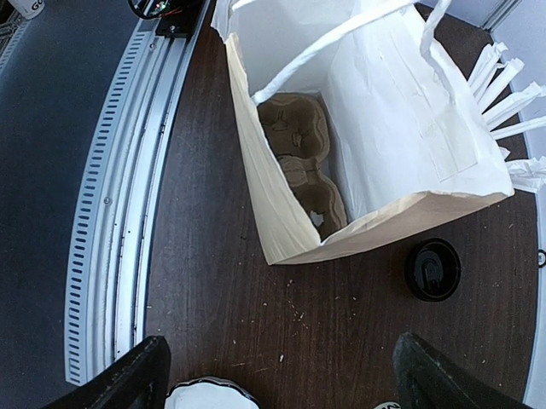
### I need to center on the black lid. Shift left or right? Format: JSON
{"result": "right"}

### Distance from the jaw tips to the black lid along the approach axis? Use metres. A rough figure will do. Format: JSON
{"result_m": 0.24}

